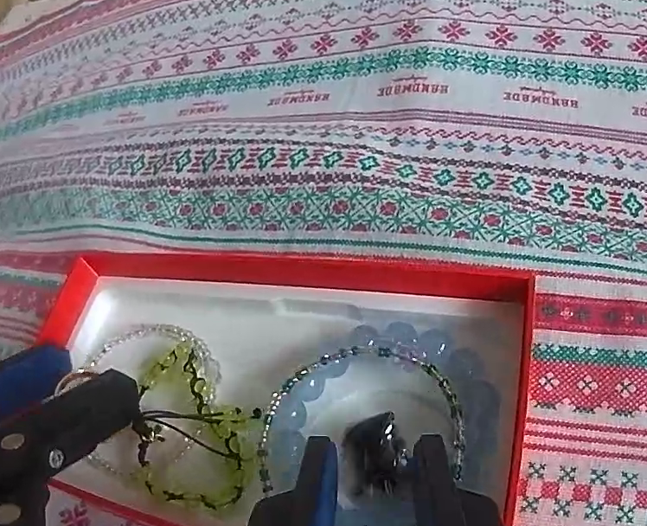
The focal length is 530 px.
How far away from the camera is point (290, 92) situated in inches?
12.74

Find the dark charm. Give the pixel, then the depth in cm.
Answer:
(372, 455), 13.8 cm

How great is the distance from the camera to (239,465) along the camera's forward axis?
6.09 inches

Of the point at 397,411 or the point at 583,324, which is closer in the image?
the point at 397,411

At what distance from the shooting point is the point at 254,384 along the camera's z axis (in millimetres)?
174

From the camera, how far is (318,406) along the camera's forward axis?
160 millimetres

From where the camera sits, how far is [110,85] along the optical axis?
392 millimetres

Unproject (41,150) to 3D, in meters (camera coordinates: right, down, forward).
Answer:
(-0.215, -0.089, 0.359)

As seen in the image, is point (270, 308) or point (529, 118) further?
point (529, 118)

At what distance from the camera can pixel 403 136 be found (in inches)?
10.70

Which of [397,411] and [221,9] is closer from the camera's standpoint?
[397,411]

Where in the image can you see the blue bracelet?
(491, 393)

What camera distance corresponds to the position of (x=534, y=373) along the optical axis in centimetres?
18.5

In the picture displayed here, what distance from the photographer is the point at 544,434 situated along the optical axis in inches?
6.68

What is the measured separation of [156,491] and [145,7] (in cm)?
41.2

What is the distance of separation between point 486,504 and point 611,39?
287 mm

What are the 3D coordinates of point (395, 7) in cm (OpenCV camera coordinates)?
(4.3, -16.8, 31.8)

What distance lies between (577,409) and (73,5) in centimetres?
56.7

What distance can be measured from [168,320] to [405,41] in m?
0.22
